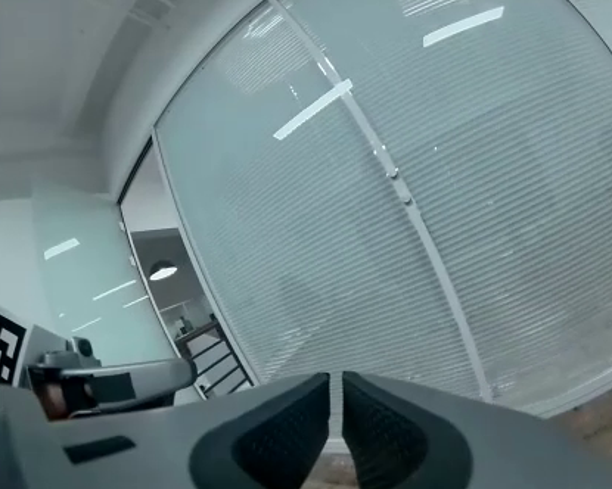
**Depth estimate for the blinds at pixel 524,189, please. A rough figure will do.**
Around 52 centimetres

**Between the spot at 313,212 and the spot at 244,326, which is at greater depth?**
The spot at 244,326

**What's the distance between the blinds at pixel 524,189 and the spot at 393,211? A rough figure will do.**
Around 45 centimetres

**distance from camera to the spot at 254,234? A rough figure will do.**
Around 102 centimetres

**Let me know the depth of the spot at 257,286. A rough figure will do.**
Around 105 centimetres

